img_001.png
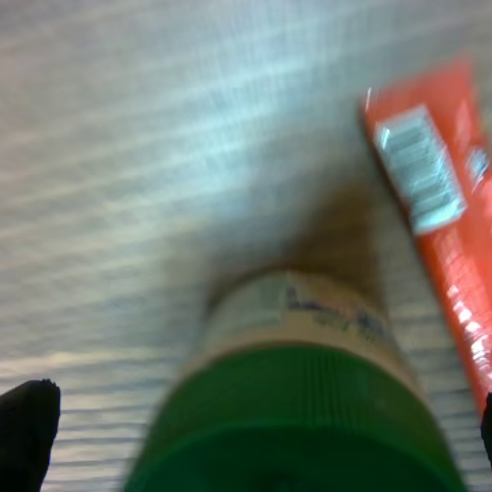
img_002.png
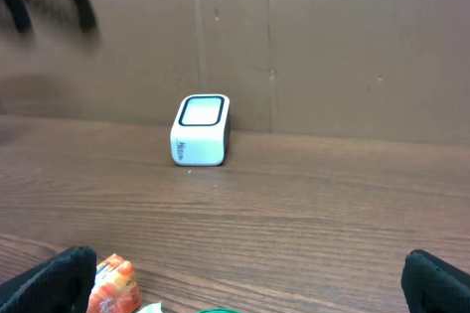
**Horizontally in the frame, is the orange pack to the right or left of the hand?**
left

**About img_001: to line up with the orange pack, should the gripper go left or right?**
right

